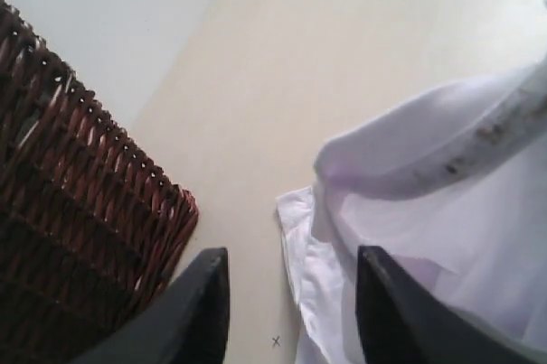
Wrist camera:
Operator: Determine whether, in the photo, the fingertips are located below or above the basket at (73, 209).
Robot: The fingertips appear below the basket at (73, 209) in the photo.
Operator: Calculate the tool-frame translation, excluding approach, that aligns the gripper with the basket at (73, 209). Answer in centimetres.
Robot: Shift 18.0 cm left and 9.7 cm down.
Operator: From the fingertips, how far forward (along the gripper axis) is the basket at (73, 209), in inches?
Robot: 9.3 in in the pointing direction.
